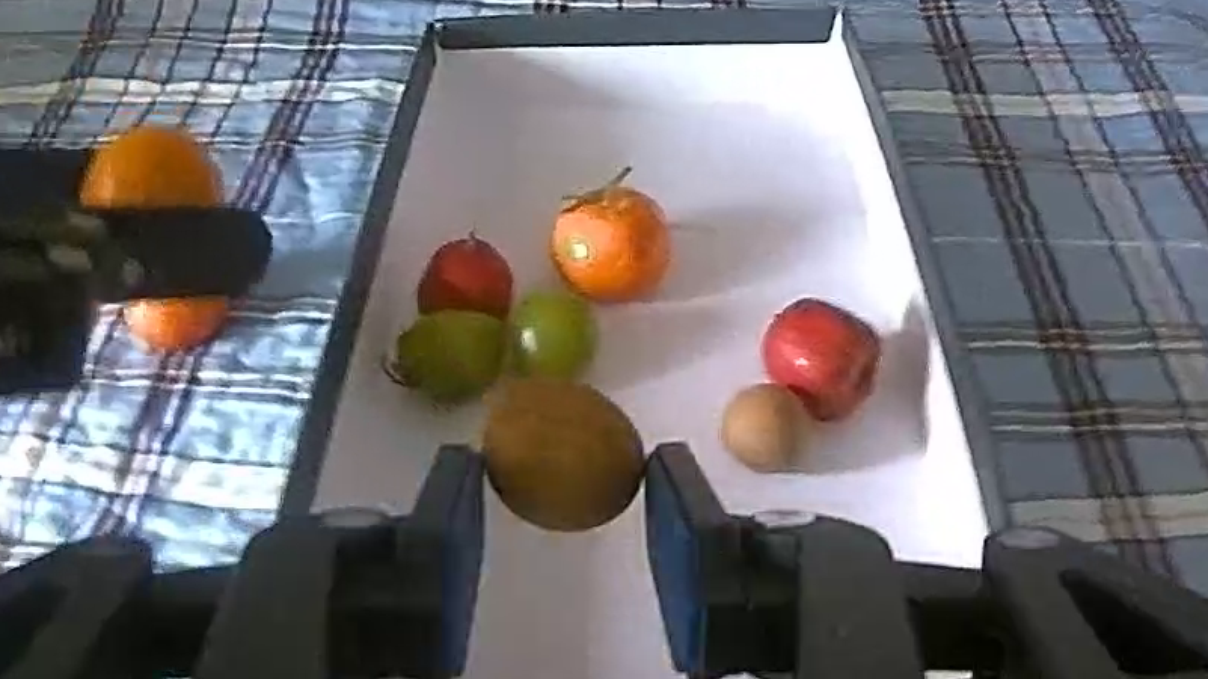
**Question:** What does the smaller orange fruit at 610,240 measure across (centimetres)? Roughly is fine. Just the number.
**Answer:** 4

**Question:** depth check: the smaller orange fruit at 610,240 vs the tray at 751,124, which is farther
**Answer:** tray

